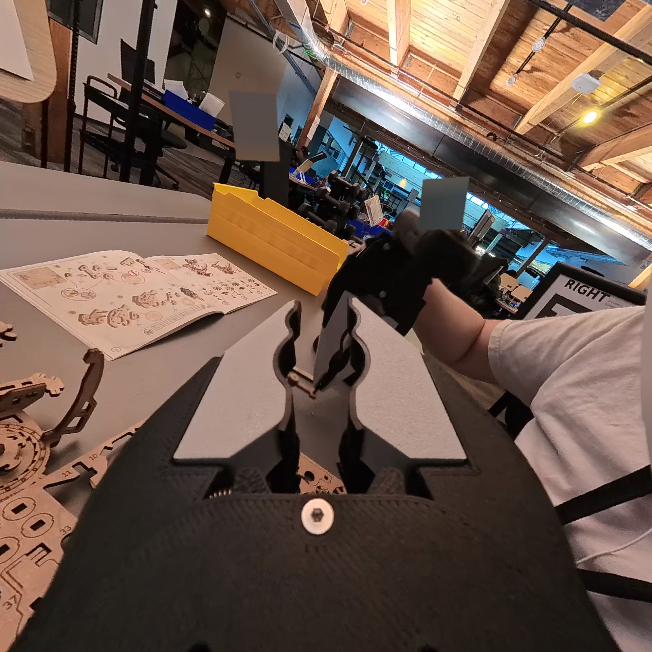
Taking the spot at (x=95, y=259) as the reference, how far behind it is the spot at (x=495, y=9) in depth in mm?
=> The spot at (x=495, y=9) is 2519 millimeters farther back.
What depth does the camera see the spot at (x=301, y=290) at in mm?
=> Estimated at 579 millimeters.
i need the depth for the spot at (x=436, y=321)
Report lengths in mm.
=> I'd estimate 401 millimeters.
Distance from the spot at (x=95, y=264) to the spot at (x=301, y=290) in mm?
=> 344 millimeters
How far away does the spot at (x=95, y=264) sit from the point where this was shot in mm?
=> It's roughly 300 millimeters from the lens.
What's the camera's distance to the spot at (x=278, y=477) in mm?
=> Close to 210 millimeters.
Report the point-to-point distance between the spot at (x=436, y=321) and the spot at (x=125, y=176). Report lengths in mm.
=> The distance is about 2117 millimeters.
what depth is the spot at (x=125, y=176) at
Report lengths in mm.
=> Its depth is about 1693 millimeters.
